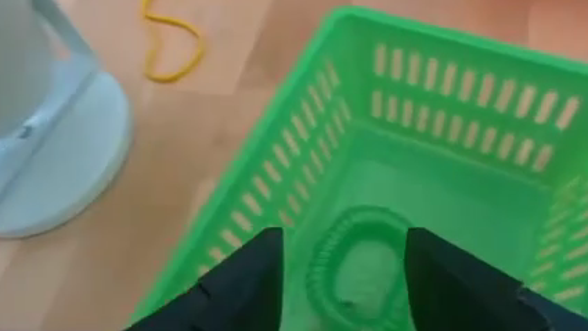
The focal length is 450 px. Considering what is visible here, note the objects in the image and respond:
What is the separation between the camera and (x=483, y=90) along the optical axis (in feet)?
0.538

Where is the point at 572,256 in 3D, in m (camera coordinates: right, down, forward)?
(0.086, 0.028, 0.135)

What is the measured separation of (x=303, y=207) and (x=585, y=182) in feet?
0.340

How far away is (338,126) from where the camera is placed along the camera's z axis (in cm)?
19.5

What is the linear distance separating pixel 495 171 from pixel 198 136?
0.141m

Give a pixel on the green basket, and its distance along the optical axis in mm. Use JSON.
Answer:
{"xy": [574, 125], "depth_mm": 153}

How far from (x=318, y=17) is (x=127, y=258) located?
6.39 inches

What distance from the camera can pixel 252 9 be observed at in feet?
0.875

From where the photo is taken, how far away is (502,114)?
0.167m

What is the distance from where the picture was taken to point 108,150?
0.224m

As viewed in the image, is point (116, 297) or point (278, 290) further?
point (116, 297)

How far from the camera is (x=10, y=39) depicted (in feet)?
0.560

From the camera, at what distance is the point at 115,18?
28.5 cm

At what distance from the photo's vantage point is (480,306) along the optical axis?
0.224ft

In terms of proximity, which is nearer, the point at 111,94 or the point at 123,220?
the point at 123,220

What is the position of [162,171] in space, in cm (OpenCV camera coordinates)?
(-6.5, 0.3, 22.2)

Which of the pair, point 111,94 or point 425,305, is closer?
point 425,305

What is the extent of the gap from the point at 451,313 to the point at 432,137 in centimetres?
12.6
